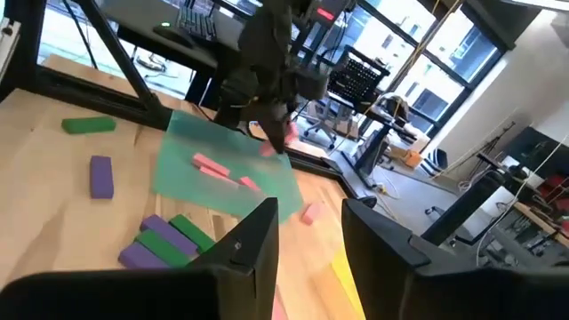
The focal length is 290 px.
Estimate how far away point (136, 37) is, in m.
0.860
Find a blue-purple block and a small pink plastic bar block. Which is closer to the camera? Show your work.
Blue-purple block: pixel (153, 223), depth ≈ 37.7 cm
Small pink plastic bar block: pixel (202, 161), depth ≈ 54.2 cm
Compare the depths: 37.7 < 54.2
Closer: blue-purple block
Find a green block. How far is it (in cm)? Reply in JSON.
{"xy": [77, 125], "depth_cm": 45.8}
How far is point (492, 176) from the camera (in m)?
2.018
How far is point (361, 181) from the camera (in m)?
3.489
